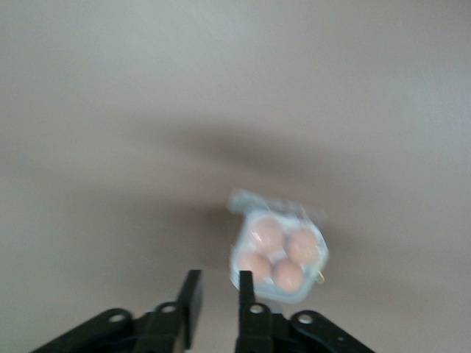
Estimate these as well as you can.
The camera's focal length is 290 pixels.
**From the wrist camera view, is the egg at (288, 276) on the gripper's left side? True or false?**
False

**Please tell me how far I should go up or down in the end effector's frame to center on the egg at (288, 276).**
Move the gripper 2.9 inches down.

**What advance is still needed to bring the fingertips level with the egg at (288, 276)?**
That'd be 7.3 inches.

